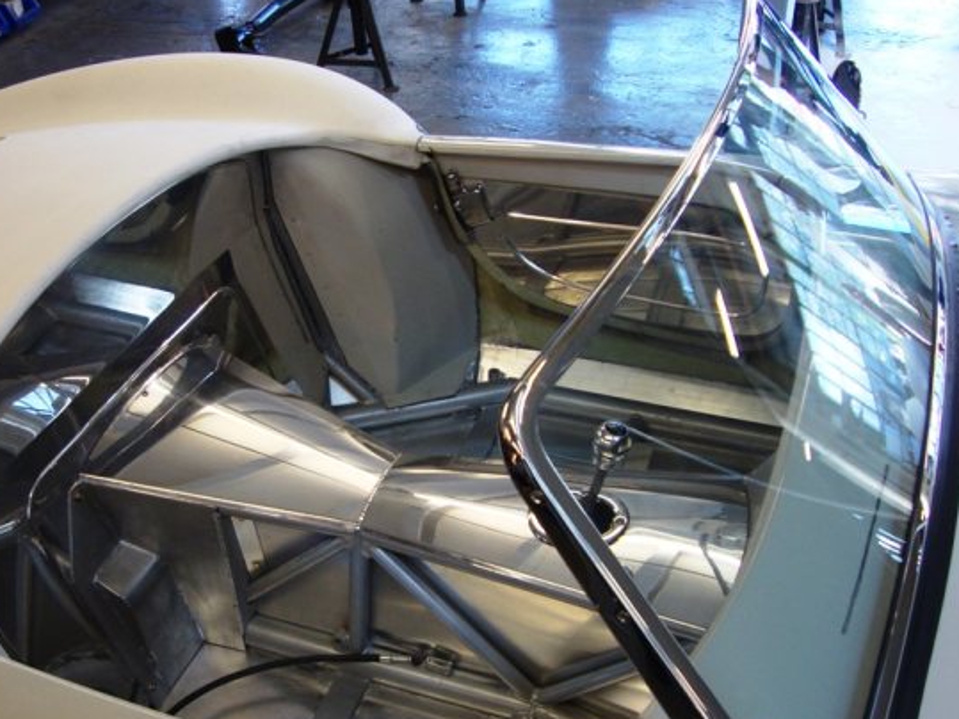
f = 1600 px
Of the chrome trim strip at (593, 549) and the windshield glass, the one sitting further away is the windshield glass.
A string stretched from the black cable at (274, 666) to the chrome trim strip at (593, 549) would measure 80 centimeters.
